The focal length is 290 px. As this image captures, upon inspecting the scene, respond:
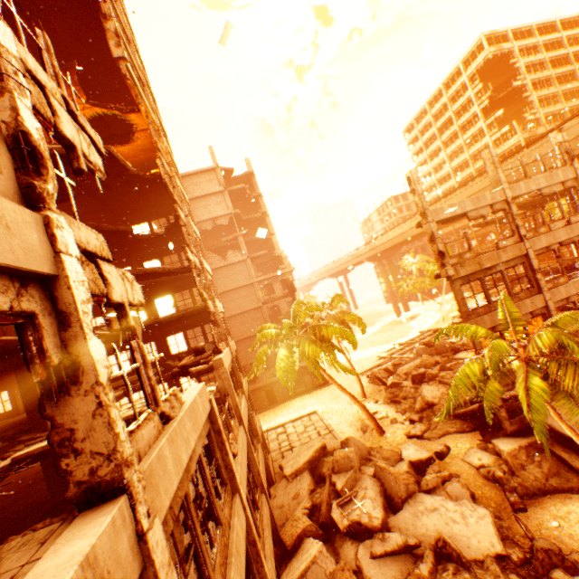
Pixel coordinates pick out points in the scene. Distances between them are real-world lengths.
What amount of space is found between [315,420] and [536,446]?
53.3 feet

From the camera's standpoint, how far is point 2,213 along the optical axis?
2.48 meters

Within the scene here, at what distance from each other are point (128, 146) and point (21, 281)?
68.2 ft

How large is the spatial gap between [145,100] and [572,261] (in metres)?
33.0

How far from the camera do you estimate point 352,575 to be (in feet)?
31.1

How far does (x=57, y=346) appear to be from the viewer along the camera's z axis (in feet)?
9.30

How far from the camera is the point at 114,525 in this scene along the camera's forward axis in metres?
2.60

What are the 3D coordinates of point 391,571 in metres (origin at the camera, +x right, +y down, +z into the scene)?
(3.51, 9.71, 9.98)

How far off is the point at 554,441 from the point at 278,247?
34.7 m

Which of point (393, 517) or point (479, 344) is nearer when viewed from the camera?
point (393, 517)

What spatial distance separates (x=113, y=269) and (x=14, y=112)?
2.28 meters

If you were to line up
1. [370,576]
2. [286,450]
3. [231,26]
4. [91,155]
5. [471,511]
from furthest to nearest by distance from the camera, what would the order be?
[286,450] > [471,511] > [370,576] > [91,155] > [231,26]

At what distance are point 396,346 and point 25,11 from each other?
35.6 meters

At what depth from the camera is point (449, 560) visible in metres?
9.92

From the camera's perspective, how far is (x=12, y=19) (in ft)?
35.4

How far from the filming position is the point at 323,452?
1670 cm

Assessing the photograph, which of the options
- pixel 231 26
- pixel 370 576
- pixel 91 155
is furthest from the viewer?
pixel 370 576

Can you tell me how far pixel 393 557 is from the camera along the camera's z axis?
10.4 m

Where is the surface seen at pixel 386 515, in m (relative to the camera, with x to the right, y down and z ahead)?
(4.08, 9.47, 12.14)

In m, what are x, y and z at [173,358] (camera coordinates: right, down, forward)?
(-8.78, 5.23, 21.88)

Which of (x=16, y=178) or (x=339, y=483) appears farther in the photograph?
(x=339, y=483)

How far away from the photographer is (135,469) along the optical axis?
3.15m

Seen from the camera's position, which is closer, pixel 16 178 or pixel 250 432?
pixel 16 178
